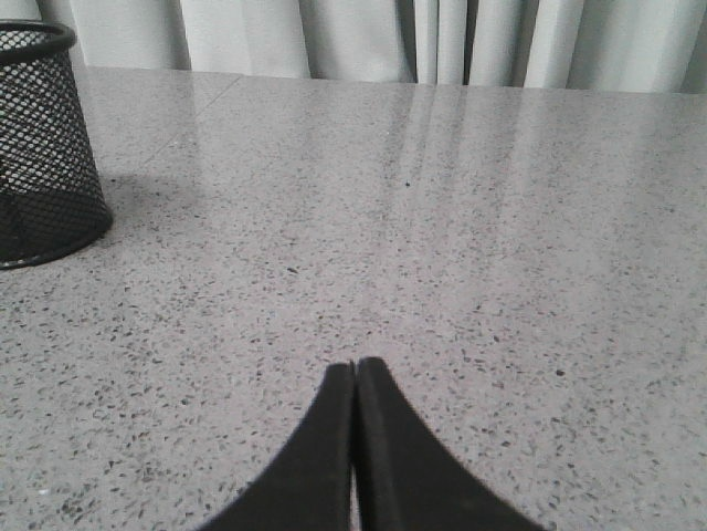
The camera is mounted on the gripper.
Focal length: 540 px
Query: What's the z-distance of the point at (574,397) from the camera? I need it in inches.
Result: 7.8 inches
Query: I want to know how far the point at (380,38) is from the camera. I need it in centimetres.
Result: 59.2 centimetres
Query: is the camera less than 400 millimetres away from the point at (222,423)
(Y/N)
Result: Y
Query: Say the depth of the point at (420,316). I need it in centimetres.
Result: 23.5 centimetres
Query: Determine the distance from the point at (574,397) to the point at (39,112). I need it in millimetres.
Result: 249 millimetres
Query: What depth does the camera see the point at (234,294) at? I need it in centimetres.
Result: 24.4 centimetres
